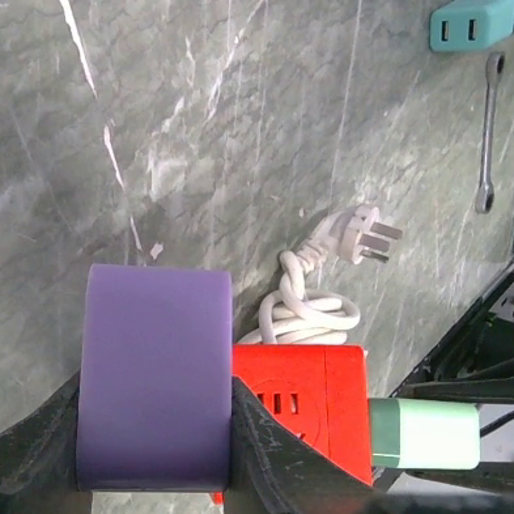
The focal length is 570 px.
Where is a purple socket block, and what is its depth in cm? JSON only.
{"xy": [154, 360], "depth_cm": 12.0}
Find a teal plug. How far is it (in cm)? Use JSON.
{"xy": [455, 32], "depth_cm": 36.3}
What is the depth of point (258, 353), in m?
0.22
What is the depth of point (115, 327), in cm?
12.2
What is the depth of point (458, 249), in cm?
51.3
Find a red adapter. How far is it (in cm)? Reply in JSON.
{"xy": [305, 378], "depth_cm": 21.3}
